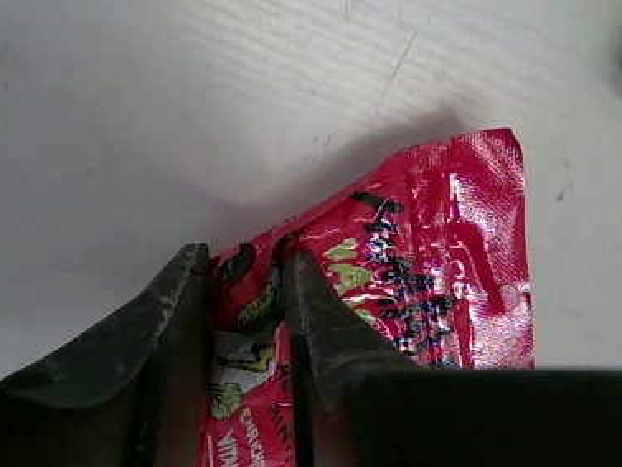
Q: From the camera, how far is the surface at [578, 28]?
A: 158 mm
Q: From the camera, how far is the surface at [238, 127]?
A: 146 mm
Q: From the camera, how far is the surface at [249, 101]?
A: 145 mm
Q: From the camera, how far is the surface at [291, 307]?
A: 110 mm
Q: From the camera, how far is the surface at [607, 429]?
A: 34 mm
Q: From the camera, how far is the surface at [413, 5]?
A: 146 mm
